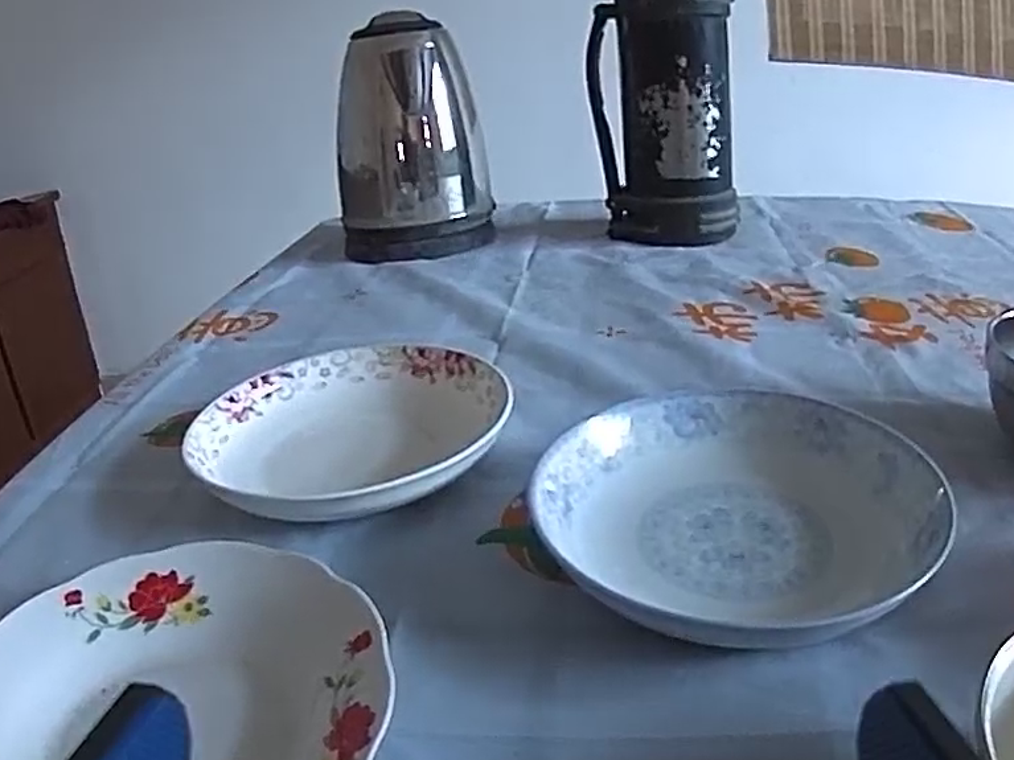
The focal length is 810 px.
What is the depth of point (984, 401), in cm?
43.3
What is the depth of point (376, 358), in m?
0.48
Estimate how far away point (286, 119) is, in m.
2.01
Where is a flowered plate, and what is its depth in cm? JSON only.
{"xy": [275, 656], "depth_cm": 28.3}
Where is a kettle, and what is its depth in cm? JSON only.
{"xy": [414, 190], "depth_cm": 75.6}
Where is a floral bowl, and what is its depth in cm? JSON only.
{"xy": [362, 430], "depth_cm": 45.9}
